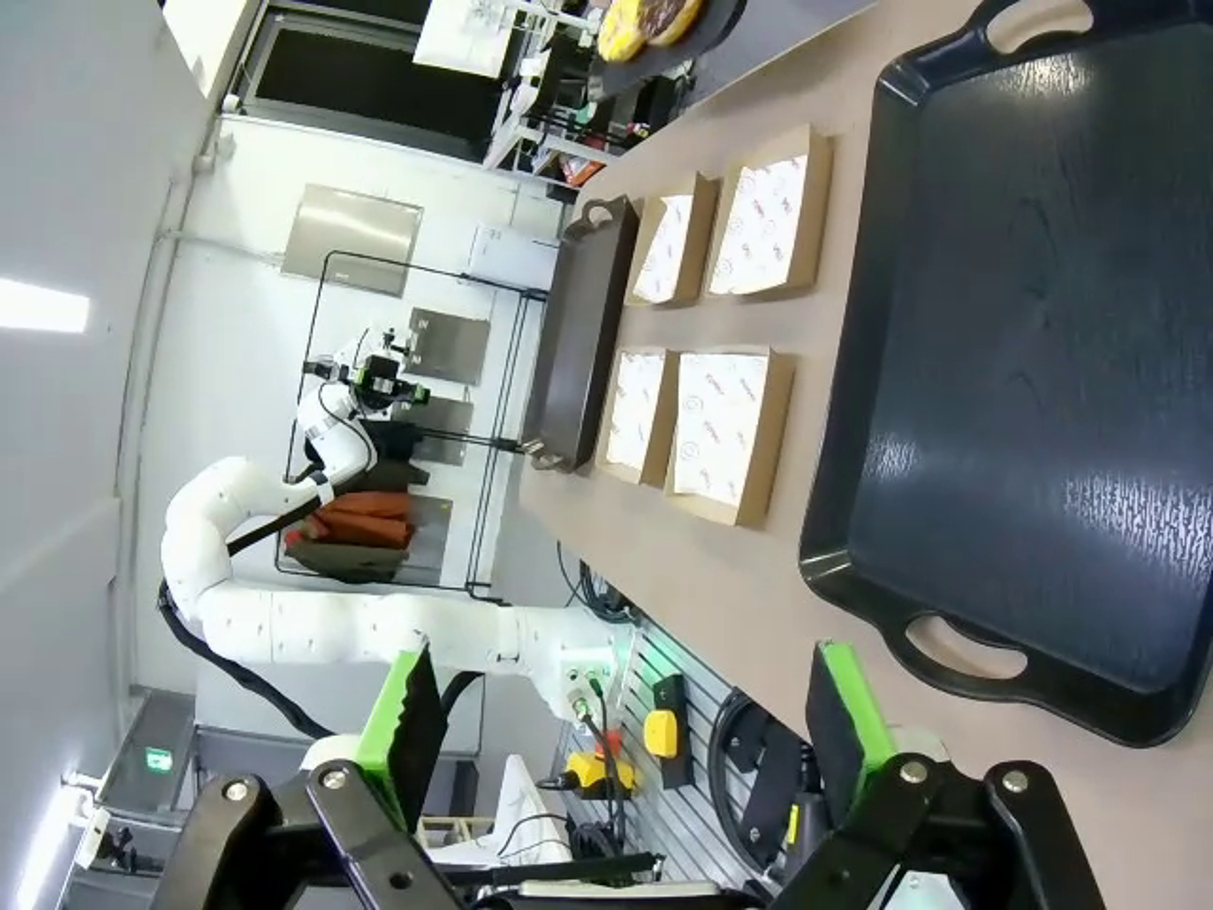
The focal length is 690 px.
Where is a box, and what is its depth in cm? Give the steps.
Location: (734, 393)
Opposite edges: (719, 521), (739, 348)
Size in pixels = sqrt((739 - 719)^2 + (521 - 348)^2) = 174 px
True size ≈ 14.8 cm
Distance = focal length * true size / size in pixels = 690 * 14.8 / 174 = 58.7 cm
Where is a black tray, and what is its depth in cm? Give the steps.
Location: (582, 283)
Opposite edges: (553, 467), (604, 203)
Size in pixels = sqrt((604 - 553)^2 + (467 - 203)^2) = 269 px
True size ≈ 41.7 cm
Distance = focal length * true size / size in pixels = 690 * 41.7 / 269 = 107.0 cm
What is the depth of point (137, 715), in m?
3.325
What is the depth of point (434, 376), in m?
4.028
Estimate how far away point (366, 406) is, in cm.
111.9
